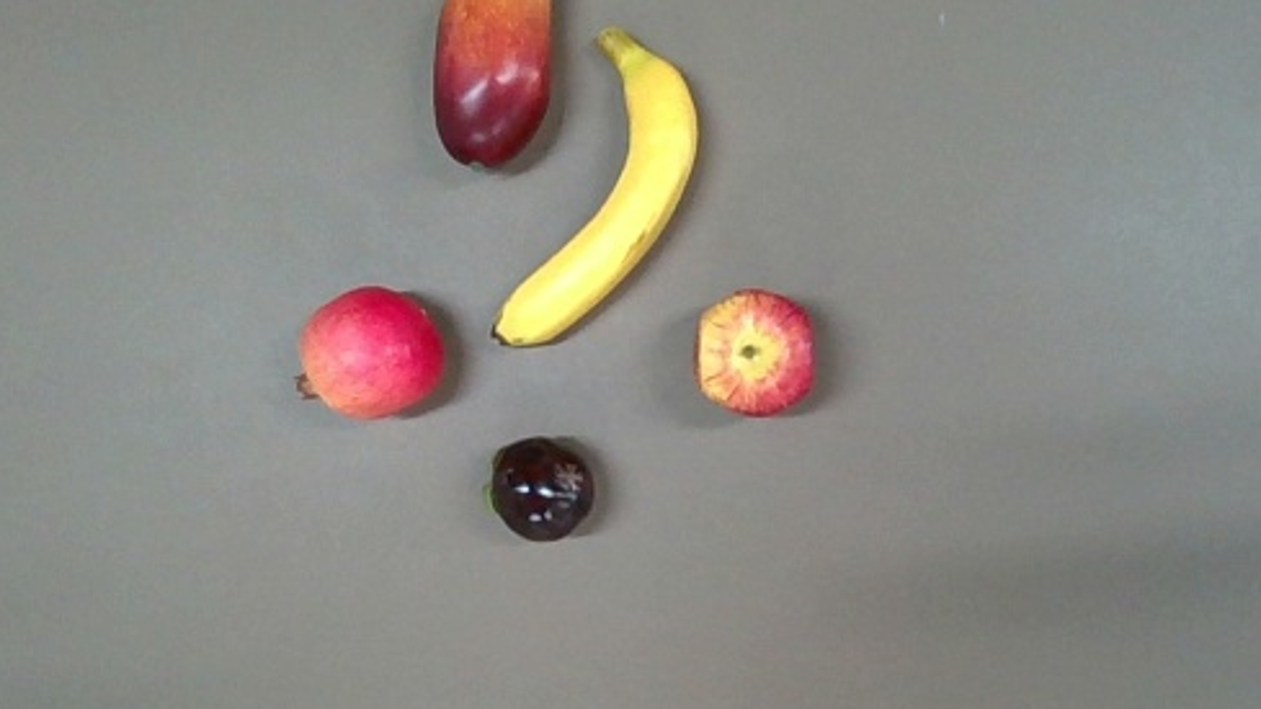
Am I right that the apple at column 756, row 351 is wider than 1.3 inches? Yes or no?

yes

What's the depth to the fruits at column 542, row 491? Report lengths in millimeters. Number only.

567

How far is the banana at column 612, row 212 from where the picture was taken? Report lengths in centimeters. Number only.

56.0

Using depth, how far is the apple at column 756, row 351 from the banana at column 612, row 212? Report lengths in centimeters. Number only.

11.6

